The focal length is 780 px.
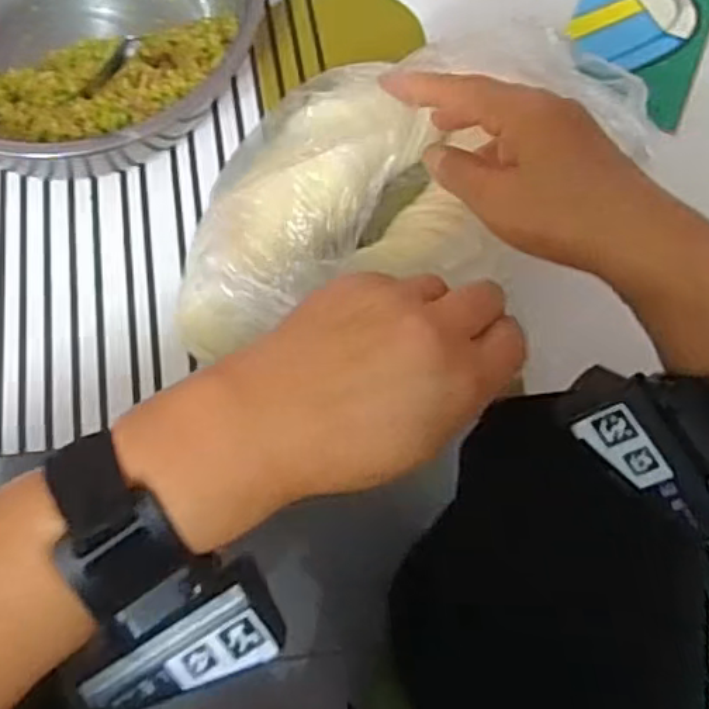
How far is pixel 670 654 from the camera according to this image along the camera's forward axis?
50.2 centimetres

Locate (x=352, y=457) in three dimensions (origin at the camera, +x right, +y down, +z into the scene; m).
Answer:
(-0.002, 0.033, 0.277)

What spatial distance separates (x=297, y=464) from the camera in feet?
0.89

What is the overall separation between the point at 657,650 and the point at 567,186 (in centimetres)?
30.7

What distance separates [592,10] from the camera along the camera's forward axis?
0.54m

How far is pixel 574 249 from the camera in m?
0.32

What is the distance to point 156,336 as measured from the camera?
1.399 ft

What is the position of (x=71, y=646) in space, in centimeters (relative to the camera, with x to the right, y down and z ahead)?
(-9.2, 9.2, 25.9)

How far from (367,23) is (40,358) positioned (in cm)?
29.8

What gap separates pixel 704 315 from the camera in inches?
11.76

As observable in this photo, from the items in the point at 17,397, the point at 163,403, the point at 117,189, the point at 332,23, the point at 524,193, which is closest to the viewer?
the point at 163,403

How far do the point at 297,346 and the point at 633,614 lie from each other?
1.060 feet

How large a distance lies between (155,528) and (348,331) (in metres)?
0.09

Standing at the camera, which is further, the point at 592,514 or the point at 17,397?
the point at 592,514

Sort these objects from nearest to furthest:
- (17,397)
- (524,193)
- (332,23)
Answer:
(524,193), (17,397), (332,23)

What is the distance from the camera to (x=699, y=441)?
0.33 meters

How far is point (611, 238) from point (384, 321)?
9.3 centimetres

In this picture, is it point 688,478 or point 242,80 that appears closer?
point 688,478

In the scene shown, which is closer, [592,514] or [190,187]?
[190,187]

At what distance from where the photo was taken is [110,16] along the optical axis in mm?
483

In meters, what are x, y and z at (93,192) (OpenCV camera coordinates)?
(-0.156, -0.097, 0.443)

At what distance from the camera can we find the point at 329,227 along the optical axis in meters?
0.37

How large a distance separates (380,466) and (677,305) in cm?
12.1
